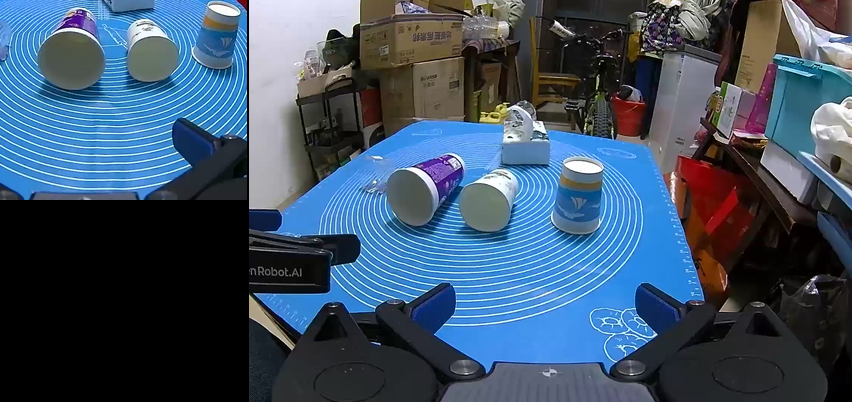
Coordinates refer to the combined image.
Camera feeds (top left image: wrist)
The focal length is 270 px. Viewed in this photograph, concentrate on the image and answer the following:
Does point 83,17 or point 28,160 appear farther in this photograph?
point 83,17

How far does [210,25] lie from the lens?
35.7 centimetres

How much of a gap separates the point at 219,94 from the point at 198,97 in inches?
1.29

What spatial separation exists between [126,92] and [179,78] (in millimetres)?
81

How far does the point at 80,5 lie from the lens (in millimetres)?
519

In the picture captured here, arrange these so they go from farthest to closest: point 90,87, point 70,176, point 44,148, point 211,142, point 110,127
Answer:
point 90,87 → point 110,127 → point 44,148 → point 70,176 → point 211,142

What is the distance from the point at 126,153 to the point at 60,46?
138mm

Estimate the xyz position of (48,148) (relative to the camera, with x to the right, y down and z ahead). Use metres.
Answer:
(-0.075, 0.051, 0.268)

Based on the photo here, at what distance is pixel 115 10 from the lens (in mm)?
492

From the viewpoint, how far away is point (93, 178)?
0.25m

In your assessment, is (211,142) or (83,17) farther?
(83,17)

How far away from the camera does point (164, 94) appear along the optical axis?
342mm

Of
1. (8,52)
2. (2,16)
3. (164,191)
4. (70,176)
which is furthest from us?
(2,16)

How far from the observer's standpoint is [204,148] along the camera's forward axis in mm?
107

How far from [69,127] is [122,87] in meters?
0.09

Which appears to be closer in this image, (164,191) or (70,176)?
(164,191)

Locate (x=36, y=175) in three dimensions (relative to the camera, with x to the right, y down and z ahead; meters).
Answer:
(-0.080, 0.074, 0.243)

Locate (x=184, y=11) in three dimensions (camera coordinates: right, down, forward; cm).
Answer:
(12.8, -17.6, 52.5)

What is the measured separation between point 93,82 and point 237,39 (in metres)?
0.29

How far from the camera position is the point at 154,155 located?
27.3 cm

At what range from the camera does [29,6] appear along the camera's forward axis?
1.651 ft

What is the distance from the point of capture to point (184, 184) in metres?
0.07

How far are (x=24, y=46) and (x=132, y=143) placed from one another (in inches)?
9.31
